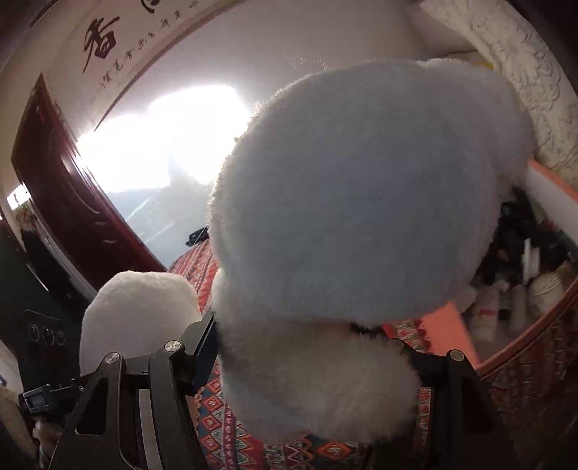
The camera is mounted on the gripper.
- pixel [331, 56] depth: 60 cm
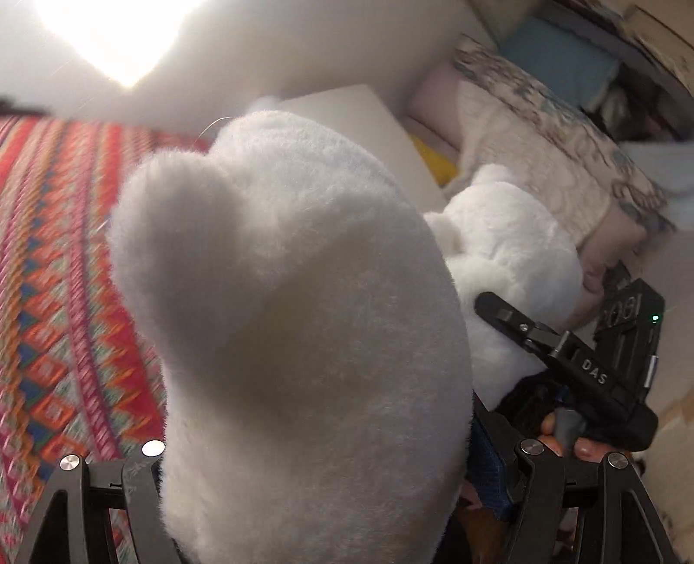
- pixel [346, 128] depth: 57 cm
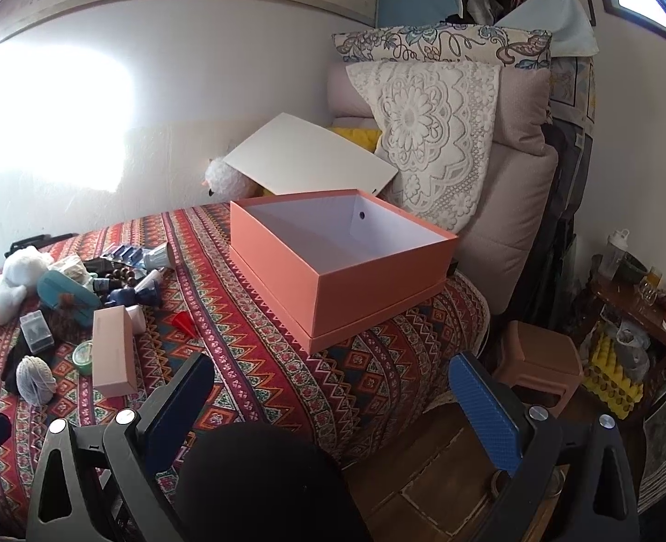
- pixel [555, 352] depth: 64 cm
